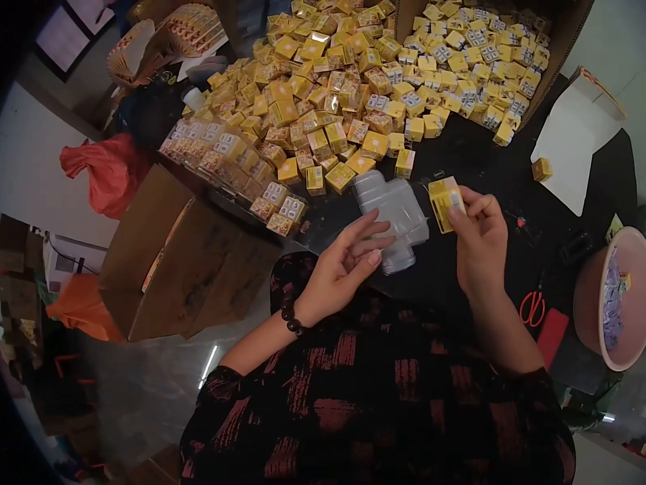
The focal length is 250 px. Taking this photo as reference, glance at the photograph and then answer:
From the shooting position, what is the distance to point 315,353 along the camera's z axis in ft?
0.888

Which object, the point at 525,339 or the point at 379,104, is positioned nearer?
the point at 525,339

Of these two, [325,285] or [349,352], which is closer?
[349,352]

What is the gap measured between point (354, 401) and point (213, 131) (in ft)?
1.589

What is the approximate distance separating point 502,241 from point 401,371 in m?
0.182

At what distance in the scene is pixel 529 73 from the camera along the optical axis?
1.131ft

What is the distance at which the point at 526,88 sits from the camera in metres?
0.368

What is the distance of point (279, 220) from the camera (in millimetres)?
495

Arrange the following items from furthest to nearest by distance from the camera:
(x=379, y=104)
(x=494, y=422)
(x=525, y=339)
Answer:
(x=379, y=104)
(x=525, y=339)
(x=494, y=422)

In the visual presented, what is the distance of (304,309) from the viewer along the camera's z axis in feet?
1.010

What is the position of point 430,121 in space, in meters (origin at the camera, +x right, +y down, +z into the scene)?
(0.235, -0.277, 0.476)

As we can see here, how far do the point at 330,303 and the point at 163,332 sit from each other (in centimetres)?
63.3

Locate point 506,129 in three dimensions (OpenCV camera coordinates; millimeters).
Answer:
(428, -277, 428)

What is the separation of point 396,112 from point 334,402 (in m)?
0.515

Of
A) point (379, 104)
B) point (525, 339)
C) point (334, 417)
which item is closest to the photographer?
point (334, 417)

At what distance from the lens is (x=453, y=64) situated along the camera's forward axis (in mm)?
409

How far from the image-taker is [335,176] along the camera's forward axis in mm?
502

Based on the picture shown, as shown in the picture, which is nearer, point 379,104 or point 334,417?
point 334,417

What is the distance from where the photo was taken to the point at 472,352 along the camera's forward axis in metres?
0.230

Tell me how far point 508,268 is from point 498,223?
0.277 m

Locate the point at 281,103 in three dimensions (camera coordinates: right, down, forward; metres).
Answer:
(-0.095, -0.283, 0.452)

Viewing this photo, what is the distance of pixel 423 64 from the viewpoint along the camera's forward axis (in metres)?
0.429

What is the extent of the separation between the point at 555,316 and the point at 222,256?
0.924 m
